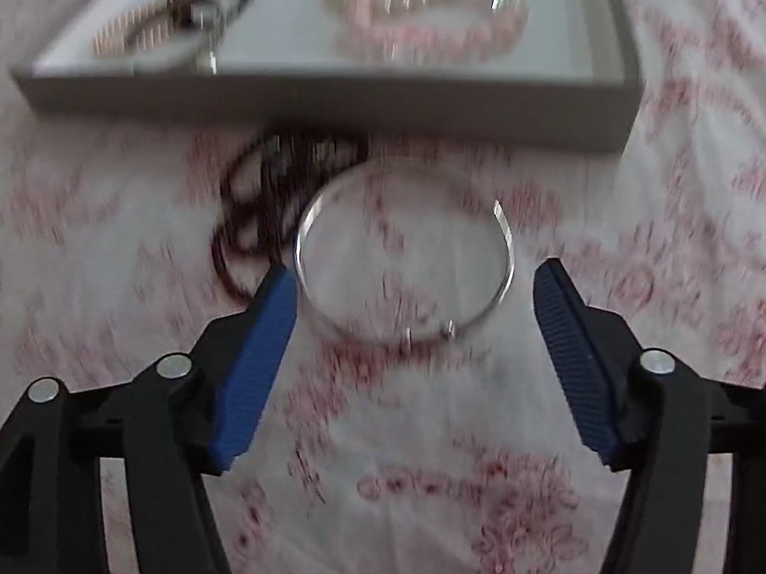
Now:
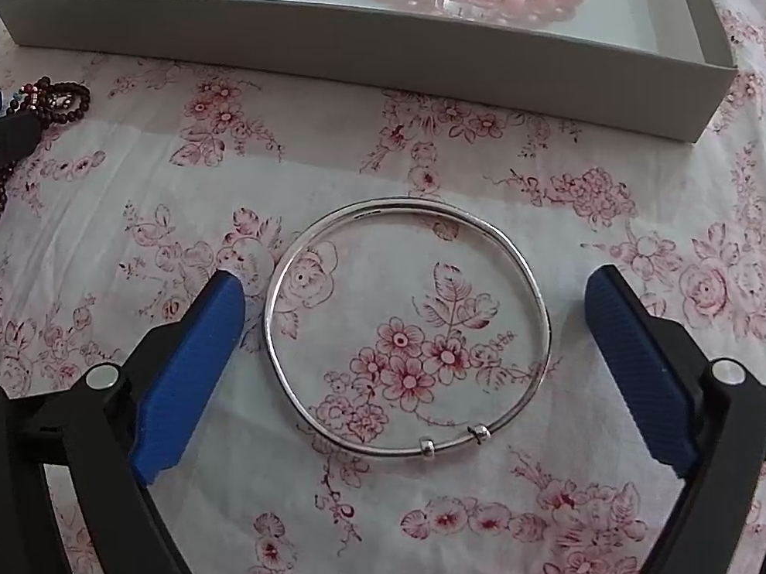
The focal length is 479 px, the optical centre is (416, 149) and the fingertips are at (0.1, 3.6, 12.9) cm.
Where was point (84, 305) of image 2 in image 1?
[107, 326]
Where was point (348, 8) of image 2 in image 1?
[314, 65]
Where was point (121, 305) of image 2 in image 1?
[137, 324]
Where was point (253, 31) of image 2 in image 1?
[235, 90]
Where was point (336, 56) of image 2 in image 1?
[300, 108]
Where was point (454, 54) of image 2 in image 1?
[402, 96]
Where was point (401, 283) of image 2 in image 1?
[356, 289]
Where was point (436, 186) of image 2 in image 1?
[385, 209]
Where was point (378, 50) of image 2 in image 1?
[332, 101]
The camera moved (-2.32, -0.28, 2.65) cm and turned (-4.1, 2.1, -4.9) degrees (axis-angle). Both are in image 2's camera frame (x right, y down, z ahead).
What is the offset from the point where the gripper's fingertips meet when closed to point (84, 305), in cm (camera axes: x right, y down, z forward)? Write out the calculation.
Match in image 1: (107, 326)
Lens distortion: too large to triangulate
Depth ~ 11.1 cm
Right of the camera ~ -9.8 cm
Down from the camera ~ 4.6 cm
From the fingertips = (right, down, depth) - fingertips = (-9.8, 4.6, 11.1) - (0.1, 3.6, 12.9) = (-9.9, 1.0, -1.8) cm
If I closed now, would that point be between the fingertips? no
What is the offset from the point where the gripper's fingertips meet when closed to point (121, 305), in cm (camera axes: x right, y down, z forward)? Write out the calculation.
Match in image 1: (137, 324)
Lens distortion: too large to triangulate
Depth ~ 11.2 cm
Right of the camera ~ -8.4 cm
Down from the camera ~ 4.4 cm
From the fingertips = (right, down, depth) - fingertips = (-8.4, 4.4, 11.2) - (0.1, 3.6, 12.9) = (-8.5, 0.8, -1.7) cm
If I closed now, would that point be between the fingertips? no
